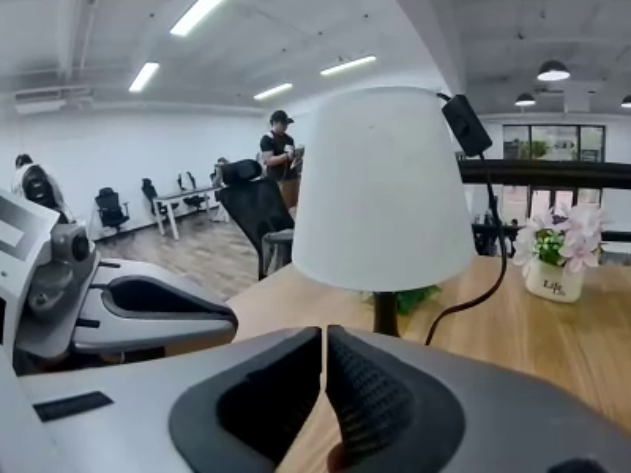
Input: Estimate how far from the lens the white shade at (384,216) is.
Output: 198 millimetres
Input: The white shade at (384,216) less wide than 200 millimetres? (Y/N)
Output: Y
